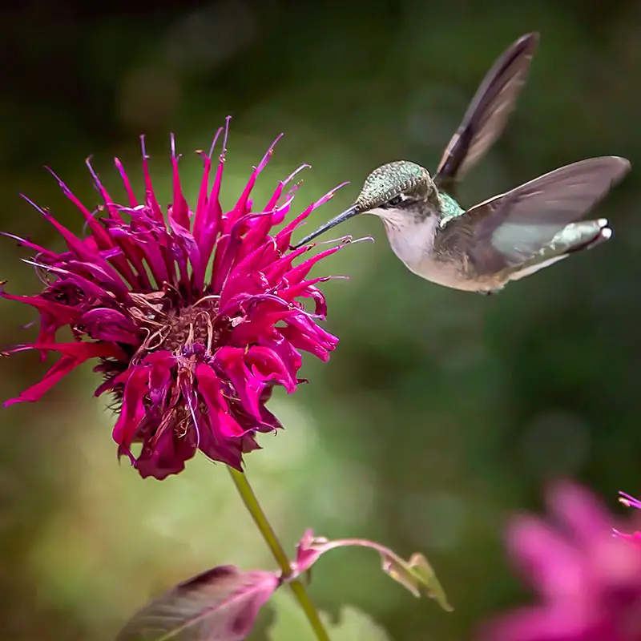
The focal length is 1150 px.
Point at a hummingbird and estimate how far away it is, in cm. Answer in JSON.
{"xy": [492, 220], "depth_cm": 27.5}
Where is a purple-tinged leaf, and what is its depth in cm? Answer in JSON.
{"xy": [390, 562], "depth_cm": 28.8}
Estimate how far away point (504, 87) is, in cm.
29.5
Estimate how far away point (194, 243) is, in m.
0.27
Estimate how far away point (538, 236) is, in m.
0.28
